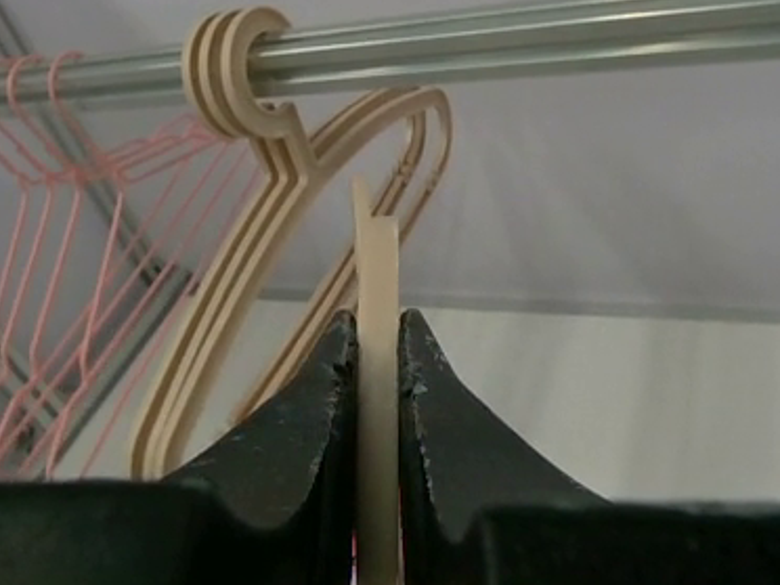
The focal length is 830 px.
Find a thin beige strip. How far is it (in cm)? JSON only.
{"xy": [374, 237], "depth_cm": 13.4}
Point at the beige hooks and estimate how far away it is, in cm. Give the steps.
Location: (237, 70)
Edges: (230, 12), (245, 137)
Span in pixels = sqrt((245 - 230)^2 + (137 - 12)^2) = 126 px
Physical span: about 7.5 cm
Depth = focal length * physical span / span in pixels = 830 * 7.5 / 126 = 49.4 cm
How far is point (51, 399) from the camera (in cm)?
101.3
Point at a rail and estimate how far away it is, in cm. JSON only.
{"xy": [672, 17], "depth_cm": 37.7}
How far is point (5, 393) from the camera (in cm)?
97.9
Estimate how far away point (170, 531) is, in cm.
3.3
